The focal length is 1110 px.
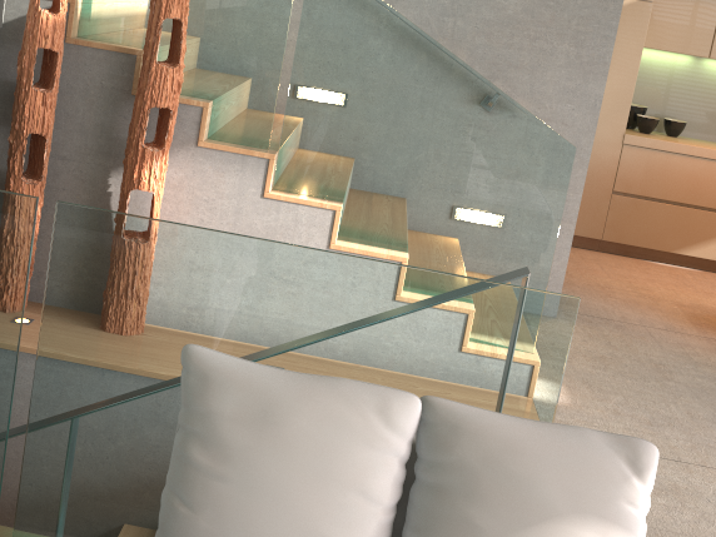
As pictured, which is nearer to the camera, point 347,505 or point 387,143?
point 347,505

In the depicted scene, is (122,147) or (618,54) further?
(618,54)

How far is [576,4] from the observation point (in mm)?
5931

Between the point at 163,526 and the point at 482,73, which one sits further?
the point at 482,73

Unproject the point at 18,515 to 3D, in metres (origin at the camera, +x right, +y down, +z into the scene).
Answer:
(-0.91, 0.66, 2.98)

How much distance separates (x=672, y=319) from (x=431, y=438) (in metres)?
4.89

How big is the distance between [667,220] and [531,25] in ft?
9.25

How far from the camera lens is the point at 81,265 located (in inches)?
110

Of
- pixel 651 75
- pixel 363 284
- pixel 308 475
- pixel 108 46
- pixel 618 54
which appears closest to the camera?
pixel 308 475

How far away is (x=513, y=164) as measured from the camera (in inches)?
190

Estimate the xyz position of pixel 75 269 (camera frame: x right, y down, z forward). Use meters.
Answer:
(-0.72, 0.00, 2.80)

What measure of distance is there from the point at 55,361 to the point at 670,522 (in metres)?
2.28

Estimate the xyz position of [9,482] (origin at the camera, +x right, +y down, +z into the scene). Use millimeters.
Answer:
(-1441, 882, 4590)

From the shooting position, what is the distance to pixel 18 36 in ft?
15.4

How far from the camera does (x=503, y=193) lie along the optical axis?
4.86 m

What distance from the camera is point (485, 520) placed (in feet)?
7.07

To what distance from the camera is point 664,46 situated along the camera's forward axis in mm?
8182

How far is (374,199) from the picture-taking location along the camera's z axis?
16.0 feet

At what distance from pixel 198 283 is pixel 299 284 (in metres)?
0.26

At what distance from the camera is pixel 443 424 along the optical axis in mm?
2217

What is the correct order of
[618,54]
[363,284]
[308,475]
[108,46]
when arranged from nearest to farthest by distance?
[308,475]
[363,284]
[108,46]
[618,54]

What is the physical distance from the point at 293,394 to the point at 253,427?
99 millimetres

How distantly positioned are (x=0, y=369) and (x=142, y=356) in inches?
15.0
